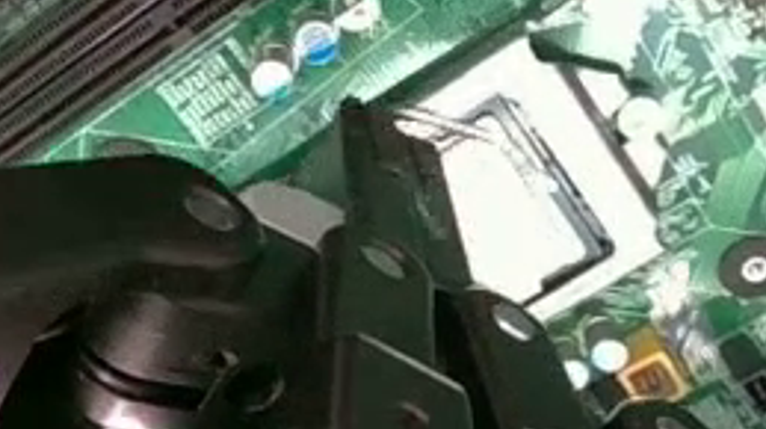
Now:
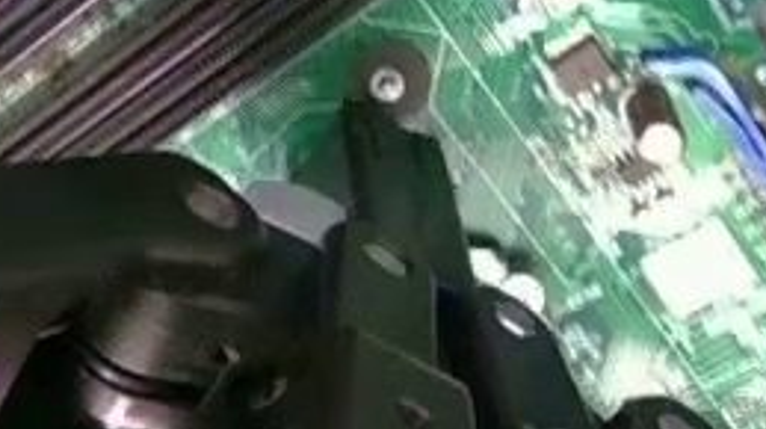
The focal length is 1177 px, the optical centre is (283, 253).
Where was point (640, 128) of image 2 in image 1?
out of view
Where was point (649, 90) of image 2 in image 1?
out of view
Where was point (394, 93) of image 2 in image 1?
out of view
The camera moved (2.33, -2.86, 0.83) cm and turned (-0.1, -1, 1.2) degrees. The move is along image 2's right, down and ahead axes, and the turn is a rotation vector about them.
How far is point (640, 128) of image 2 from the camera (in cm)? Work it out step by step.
Same point in image 1: out of view, so can't triangulate
Depth by eye ≈ 15.1 cm
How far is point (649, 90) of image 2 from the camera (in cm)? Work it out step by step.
Same point in image 1: out of view, so can't triangulate
Depth by eye ≈ 15.6 cm
